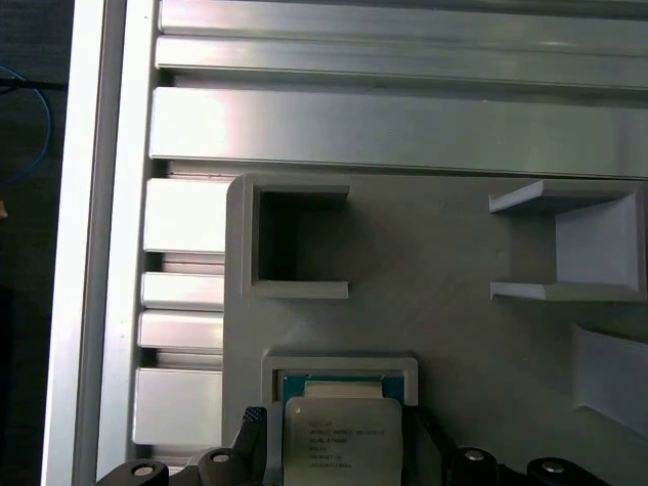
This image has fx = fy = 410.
Input: Depth check: which is nearer the camera, the spot at pixel 387,454 or the grey fixture plate at 427,305? Tell me briefly.
Output: The closer one is the spot at pixel 387,454.
Input: Does the spot at pixel 636,403 or the spot at pixel 97,104 sit farther from the camera? Tell me briefly.
Output: The spot at pixel 97,104, it's more distant.
Input: From where the camera stands, is the spot at pixel 173,165 or the spot at pixel 272,401 closer? Tell me briefly.
Output: The spot at pixel 272,401 is the nearer one.
Input: From the camera's point of view, is the spot at pixel 101,414 more than 7 cm away? Yes or no?
Output: Yes
Input: Quick one: depth of the spot at pixel 38,284? Tell me briefly.
Output: Depth: 101.5 cm.
Input: Could you work out the distance between the spot at pixel 101,414 and the grey fixture plate at 427,305? Tell me briefly.
Output: Estimated: 14.2 cm.
Input: What distance is there between the spot at pixel 387,454 and the spot at pixel 97,104? Tell me briefly.
Output: Around 18.1 cm.
